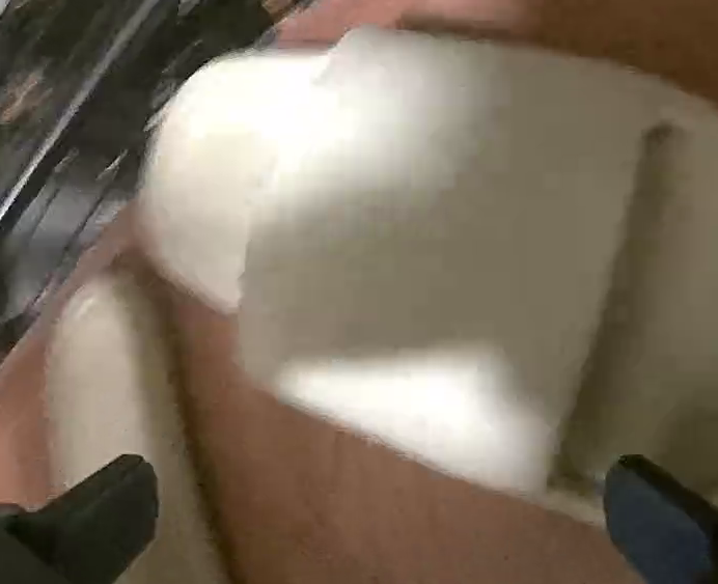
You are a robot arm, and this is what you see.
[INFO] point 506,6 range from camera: 21.5 centimeters
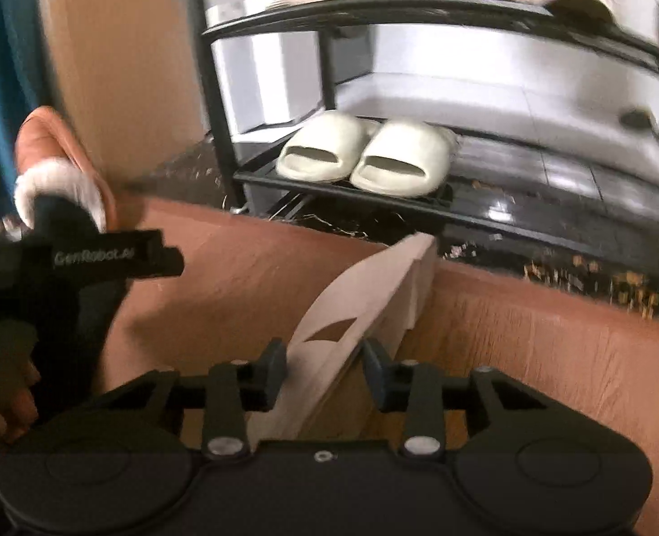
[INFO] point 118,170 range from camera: 58.6 centimeters
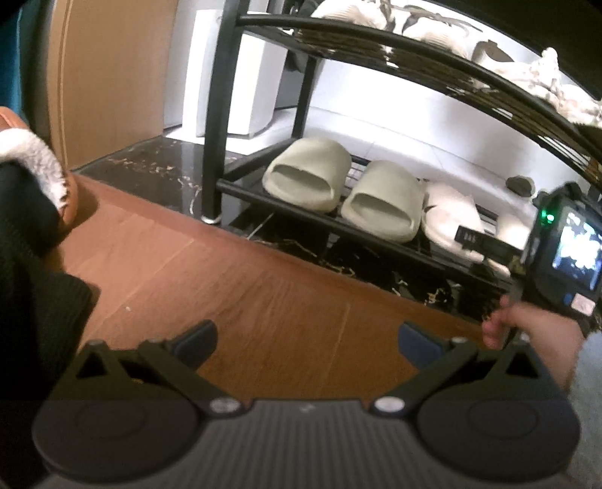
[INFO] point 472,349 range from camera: 8.2 centimeters
